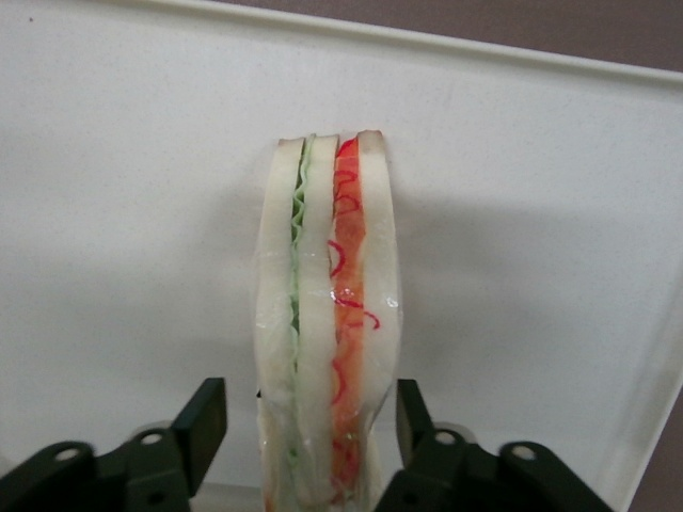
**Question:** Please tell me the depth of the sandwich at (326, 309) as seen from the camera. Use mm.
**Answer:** 133 mm

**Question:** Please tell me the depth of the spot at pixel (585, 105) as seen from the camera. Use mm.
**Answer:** 179 mm

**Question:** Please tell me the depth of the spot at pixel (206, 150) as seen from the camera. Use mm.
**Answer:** 185 mm

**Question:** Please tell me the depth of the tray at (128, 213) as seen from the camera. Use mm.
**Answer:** 194 mm

